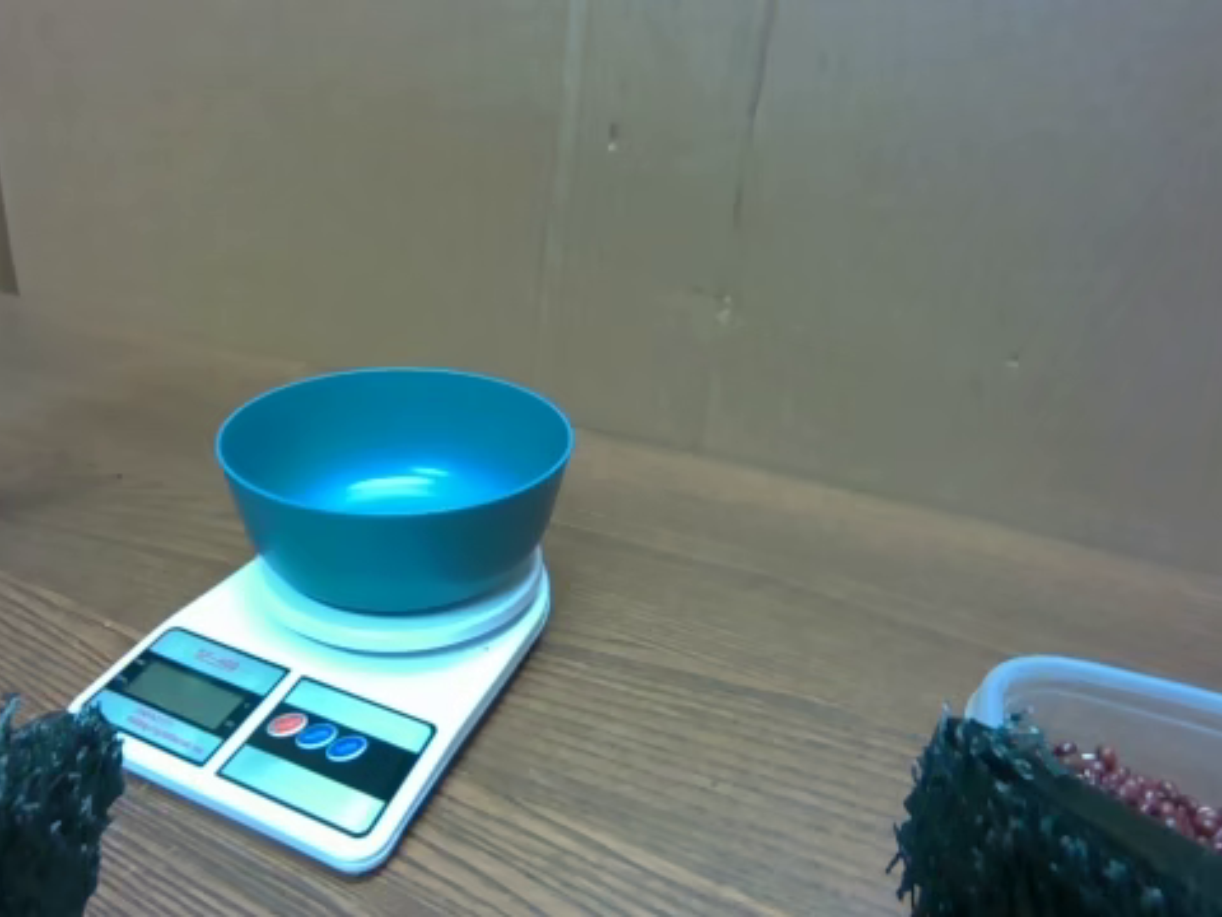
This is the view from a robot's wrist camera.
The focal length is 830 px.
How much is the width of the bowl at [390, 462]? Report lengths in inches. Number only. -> 5.3
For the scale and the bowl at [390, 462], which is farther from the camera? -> bowl
